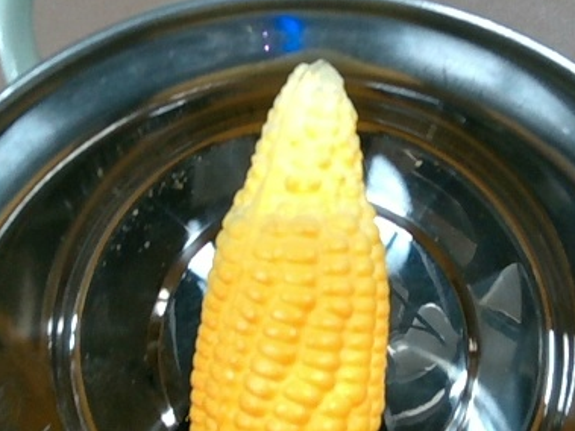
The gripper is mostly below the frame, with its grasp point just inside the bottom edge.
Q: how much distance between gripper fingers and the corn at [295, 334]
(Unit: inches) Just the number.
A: 2.3
